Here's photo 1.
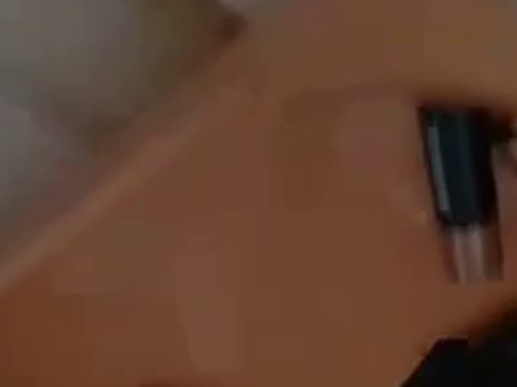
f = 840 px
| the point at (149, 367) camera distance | 8.5 inches |
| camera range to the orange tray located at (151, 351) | 8.4 inches |
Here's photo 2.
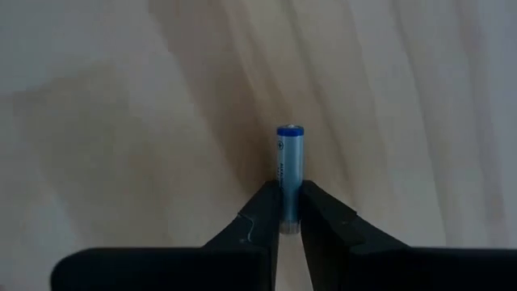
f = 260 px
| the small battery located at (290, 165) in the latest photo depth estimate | 3.9 inches |
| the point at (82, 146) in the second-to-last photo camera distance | 7.5 inches |
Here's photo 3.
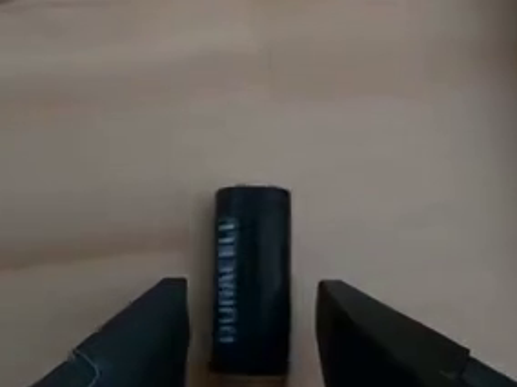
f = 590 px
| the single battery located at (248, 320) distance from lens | 3.9 inches |
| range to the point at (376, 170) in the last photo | 4.7 inches |
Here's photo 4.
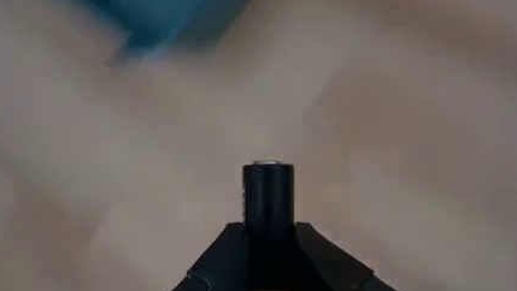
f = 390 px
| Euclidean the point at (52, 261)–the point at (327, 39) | 10.9 inches |
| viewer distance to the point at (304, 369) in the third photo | 4.3 inches |
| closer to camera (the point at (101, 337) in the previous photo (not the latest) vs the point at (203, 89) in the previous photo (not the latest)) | the point at (101, 337) in the previous photo (not the latest) |
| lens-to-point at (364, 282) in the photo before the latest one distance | 4.5 inches |
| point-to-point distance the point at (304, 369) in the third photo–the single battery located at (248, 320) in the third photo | 0.7 inches |
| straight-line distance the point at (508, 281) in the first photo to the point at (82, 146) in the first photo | 3.9 inches |
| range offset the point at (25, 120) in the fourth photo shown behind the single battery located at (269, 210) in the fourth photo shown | 8.4 inches |
